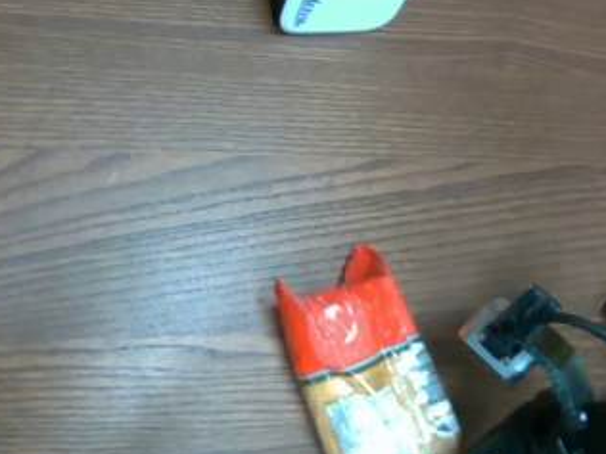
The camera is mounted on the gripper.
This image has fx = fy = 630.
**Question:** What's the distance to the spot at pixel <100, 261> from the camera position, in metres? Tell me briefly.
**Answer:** From where the picture was taken, the spot at pixel <100, 261> is about 0.376 m away.

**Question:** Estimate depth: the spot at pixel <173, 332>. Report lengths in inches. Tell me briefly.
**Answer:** The spot at pixel <173, 332> appears at a camera distance of 15.0 in.

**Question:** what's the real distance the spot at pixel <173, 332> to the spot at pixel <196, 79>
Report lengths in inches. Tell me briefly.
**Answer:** distance from the spot at pixel <173, 332> to the spot at pixel <196, 79> is roughly 6.7 in

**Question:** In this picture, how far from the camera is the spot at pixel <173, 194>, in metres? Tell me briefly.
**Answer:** The spot at pixel <173, 194> is at a depth of 0.401 m.

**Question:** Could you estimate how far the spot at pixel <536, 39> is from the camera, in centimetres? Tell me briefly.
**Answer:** The spot at pixel <536, 39> appears at a camera distance of 52.9 cm.

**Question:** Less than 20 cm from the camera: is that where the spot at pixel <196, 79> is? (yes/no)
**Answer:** no

